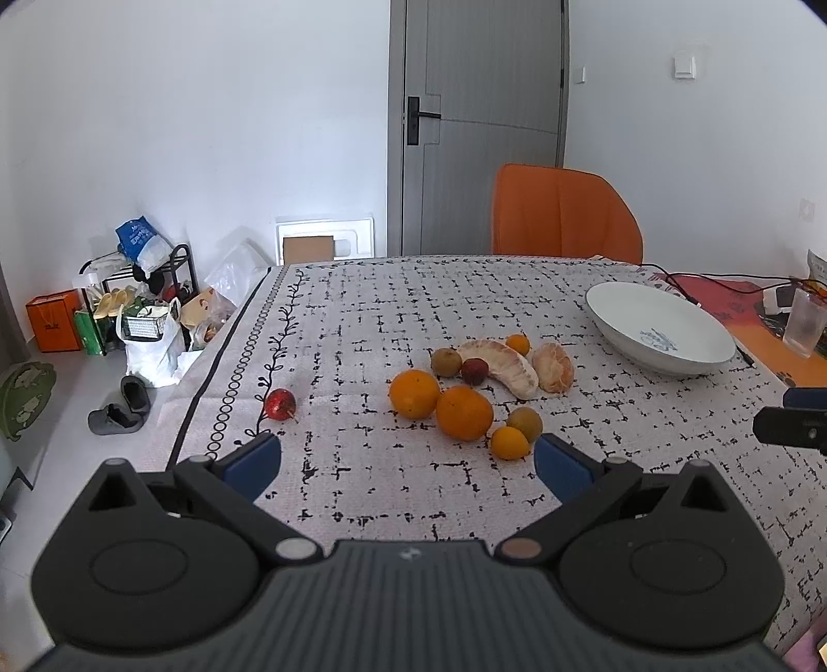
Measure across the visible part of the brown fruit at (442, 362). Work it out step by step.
True span ~ 2.8 cm
Endpoints: (430, 362), (462, 362)
Apparent span = 462 - 430 = 32 px
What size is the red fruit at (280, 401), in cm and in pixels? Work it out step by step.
True span ~ 2.5 cm
Endpoints: (280, 388), (280, 420)
Apparent span = 420 - 388 = 32 px
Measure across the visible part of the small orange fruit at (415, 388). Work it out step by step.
True span ~ 3.8 cm
Endpoints: (405, 416), (422, 370)
Apparent span = sqrt((422 - 405)**2 + (416 - 370)**2) = 49 px
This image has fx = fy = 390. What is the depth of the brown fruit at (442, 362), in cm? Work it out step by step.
Depth = focal length * true span / apparent span = 390 * 2.8 / 32 = 34.1 cm
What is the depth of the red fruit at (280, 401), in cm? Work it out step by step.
Depth = focal length * true span / apparent span = 390 * 2.5 / 32 = 30.5 cm
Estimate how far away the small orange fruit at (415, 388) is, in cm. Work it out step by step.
Depth = focal length * true span / apparent span = 390 * 3.8 / 49 = 30.2 cm
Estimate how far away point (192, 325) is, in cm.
155.2
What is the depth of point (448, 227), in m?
1.835
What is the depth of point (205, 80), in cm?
129.2
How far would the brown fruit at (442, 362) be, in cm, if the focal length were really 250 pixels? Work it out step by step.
Depth = focal length * true span / apparent span = 250 * 2.8 / 32 = 21.9 cm
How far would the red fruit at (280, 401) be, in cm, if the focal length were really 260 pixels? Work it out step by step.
Depth = focal length * true span / apparent span = 260 * 2.5 / 32 = 20.3 cm
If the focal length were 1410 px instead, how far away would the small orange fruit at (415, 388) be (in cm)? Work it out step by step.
Depth = focal length * true span / apparent span = 1410 * 3.8 / 49 = 109.3 cm
